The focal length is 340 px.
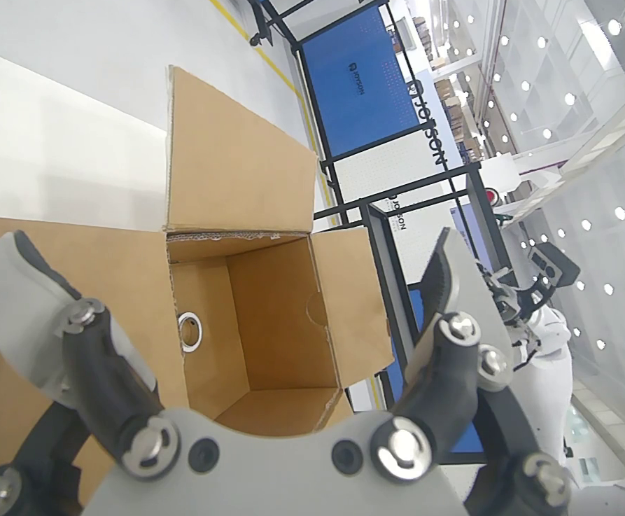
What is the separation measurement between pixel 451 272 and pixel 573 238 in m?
6.057

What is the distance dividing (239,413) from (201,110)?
0.393 metres

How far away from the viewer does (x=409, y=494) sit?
2.42 inches

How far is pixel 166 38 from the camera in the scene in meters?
1.490

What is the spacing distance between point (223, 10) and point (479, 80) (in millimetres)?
4055

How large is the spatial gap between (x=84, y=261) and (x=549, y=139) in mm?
5727

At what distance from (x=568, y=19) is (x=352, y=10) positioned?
2.311 meters

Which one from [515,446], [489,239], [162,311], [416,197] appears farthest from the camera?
[416,197]

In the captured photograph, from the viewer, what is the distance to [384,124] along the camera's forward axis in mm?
3224

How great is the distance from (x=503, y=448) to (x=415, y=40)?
3.929 meters

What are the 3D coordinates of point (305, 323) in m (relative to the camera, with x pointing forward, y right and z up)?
(0.520, -0.011, -0.098)

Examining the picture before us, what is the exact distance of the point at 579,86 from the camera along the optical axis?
373.8 cm

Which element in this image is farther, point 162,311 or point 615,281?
point 615,281

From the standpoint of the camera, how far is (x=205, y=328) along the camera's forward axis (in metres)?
0.478

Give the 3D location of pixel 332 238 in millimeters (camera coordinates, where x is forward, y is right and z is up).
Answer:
(546, 31, 32)

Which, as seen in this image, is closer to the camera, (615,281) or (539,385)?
(539,385)

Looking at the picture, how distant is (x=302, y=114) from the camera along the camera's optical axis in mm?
3241

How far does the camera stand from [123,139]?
397mm

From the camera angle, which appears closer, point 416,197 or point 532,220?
point 416,197

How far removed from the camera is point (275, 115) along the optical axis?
102.16 inches

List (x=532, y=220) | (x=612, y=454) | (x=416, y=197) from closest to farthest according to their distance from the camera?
1. (x=416, y=197)
2. (x=612, y=454)
3. (x=532, y=220)

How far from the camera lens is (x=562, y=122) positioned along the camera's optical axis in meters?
4.241

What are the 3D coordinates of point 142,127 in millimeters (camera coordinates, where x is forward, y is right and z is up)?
(431, -238, 182)
